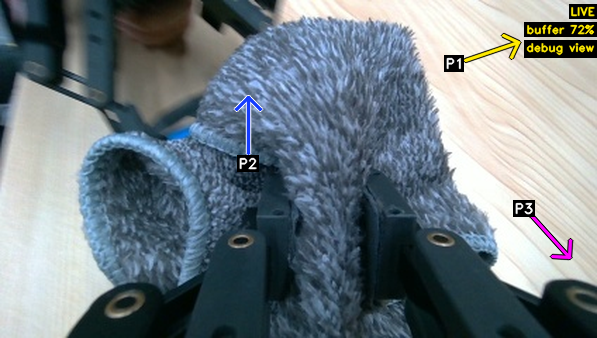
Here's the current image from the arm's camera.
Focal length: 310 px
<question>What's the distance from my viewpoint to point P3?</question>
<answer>14.3 centimeters</answer>
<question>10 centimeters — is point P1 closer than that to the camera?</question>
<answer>no</answer>
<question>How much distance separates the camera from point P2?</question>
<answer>8.8 centimeters</answer>
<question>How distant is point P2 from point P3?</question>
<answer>16.5 centimeters</answer>
